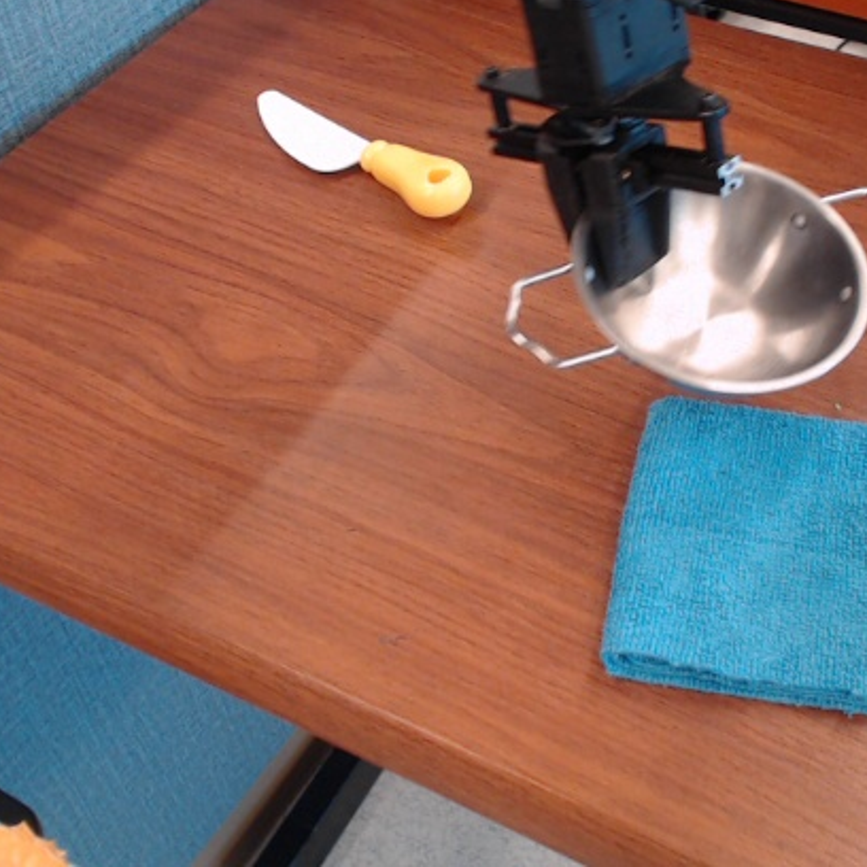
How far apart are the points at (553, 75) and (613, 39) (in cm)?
2.4
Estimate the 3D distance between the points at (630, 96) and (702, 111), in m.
0.030
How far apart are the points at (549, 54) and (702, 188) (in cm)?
6.3
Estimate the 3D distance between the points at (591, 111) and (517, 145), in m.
0.053
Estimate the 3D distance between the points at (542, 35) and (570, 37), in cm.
1.2
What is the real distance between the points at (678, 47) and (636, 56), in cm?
2.0
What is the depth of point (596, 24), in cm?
38.2
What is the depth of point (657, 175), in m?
0.403
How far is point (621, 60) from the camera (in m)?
0.394
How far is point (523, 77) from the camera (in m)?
0.432
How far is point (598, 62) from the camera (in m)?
0.387
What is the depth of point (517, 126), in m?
0.445
